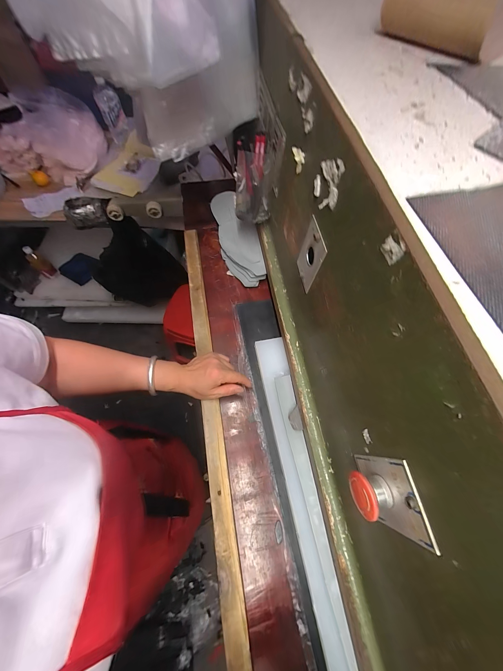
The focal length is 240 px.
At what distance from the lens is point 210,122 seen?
440mm

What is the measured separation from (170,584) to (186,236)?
53.53 inches

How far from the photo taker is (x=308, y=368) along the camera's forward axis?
0.396m

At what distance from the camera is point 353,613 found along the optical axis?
0.286 metres

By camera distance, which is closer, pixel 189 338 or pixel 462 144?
pixel 462 144

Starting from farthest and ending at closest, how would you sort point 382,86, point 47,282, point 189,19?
1. point 47,282
2. point 189,19
3. point 382,86

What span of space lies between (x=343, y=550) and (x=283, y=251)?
47.9 centimetres

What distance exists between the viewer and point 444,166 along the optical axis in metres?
0.202

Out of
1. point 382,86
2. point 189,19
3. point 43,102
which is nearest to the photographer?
point 382,86

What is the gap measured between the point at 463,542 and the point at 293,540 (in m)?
0.281

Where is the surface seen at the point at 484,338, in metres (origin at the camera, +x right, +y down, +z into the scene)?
(0.136, 0.002, 0.137)

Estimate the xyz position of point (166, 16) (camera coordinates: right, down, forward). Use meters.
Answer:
(-0.092, -0.347, 0.257)

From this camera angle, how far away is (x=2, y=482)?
16.9cm

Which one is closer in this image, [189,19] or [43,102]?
[189,19]

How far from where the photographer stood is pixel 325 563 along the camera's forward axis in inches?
13.07

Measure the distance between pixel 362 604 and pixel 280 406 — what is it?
26.0 cm

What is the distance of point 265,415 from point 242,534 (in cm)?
18.2

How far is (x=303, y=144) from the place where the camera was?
0.987ft

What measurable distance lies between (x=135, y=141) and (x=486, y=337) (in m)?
1.276

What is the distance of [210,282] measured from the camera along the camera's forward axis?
554mm

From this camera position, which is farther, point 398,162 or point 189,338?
point 189,338

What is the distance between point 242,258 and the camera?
549mm

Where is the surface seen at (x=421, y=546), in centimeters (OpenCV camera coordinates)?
(13.2, 16.3, 18.2)
